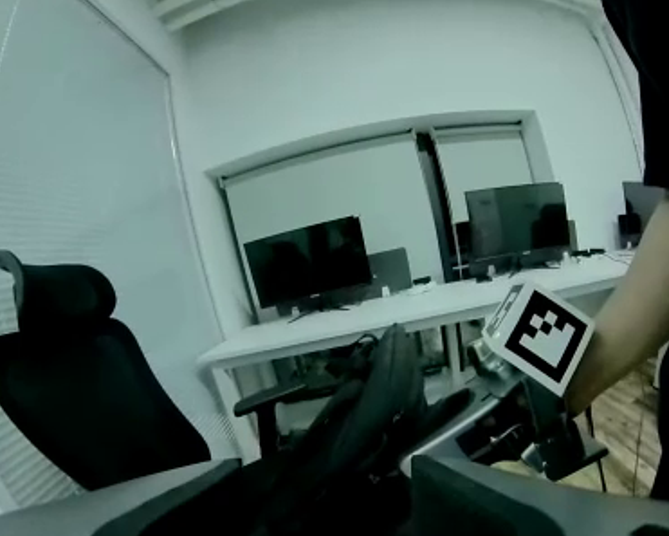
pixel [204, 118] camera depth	70.1 inches.
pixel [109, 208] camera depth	33.7 inches.
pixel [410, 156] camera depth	74.1 inches.
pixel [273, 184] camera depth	75.4 inches.
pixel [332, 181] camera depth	74.6 inches.
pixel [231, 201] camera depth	75.9 inches.
